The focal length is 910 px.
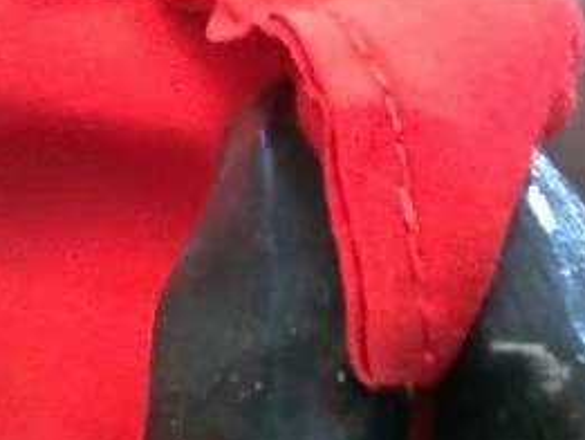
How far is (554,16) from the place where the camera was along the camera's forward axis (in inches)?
2.66

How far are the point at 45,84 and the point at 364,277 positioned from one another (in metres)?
0.051

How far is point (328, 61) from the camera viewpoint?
5.9 cm

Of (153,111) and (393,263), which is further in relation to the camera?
(153,111)

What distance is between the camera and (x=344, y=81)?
2.26 inches

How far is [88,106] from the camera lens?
9.5 cm

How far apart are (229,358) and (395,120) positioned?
18 mm

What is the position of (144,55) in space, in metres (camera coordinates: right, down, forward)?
(-0.015, -0.017, 0.093)

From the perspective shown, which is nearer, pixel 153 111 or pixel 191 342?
pixel 191 342

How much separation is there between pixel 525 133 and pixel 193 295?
0.024m

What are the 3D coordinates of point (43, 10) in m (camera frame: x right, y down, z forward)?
(-0.026, -0.022, 0.092)

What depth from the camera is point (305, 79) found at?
0.060 metres

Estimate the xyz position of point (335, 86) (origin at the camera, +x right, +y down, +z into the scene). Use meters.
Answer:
(0.003, -0.008, 0.057)

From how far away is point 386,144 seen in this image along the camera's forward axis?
56 mm

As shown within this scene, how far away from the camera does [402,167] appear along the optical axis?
0.056 meters

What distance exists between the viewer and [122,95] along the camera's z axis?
0.309ft

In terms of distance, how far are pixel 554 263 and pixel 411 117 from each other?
0.53 inches

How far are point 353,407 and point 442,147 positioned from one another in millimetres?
17

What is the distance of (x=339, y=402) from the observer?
55mm
